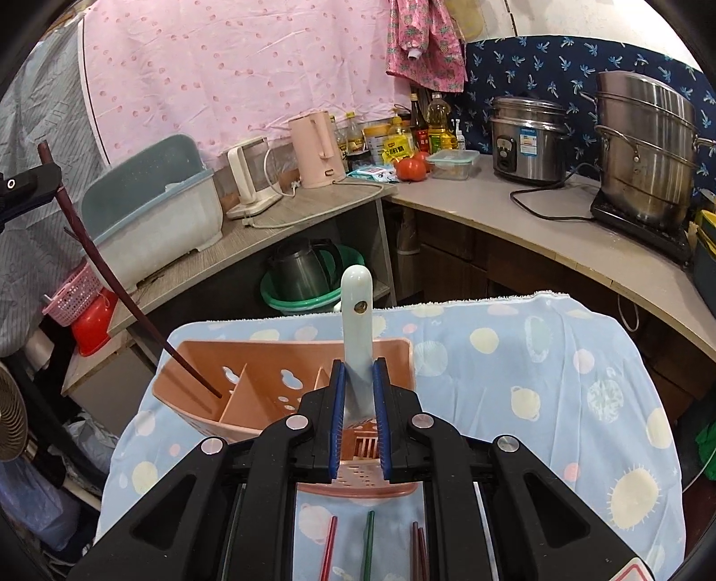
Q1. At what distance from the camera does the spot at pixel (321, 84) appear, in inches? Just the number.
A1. 30.8

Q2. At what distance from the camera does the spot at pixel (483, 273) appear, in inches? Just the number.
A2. 28.4

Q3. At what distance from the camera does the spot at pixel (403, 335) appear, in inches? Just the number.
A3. 13.5

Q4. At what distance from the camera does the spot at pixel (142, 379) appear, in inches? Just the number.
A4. 22.2

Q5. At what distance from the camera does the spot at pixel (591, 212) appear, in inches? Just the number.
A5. 17.4

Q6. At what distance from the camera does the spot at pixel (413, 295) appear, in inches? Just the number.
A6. 41.7

